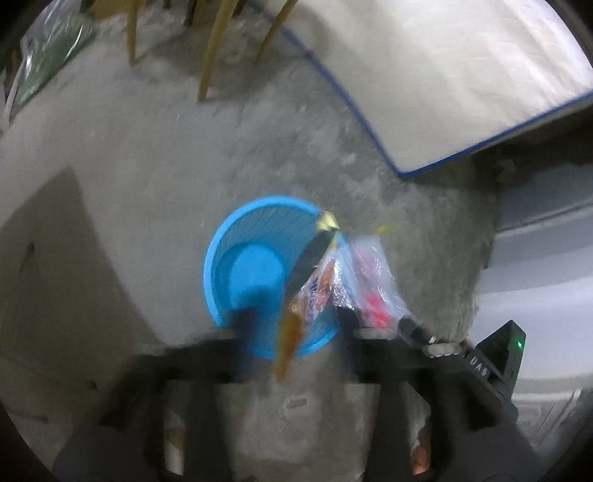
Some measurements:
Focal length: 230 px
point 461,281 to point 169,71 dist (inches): 64.1
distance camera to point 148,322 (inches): 15.5
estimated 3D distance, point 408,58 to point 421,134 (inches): 11.7
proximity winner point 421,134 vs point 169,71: point 169,71
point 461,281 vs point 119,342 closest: point 119,342
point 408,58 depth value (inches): 21.3
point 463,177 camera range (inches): 51.9
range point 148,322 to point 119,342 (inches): 3.8
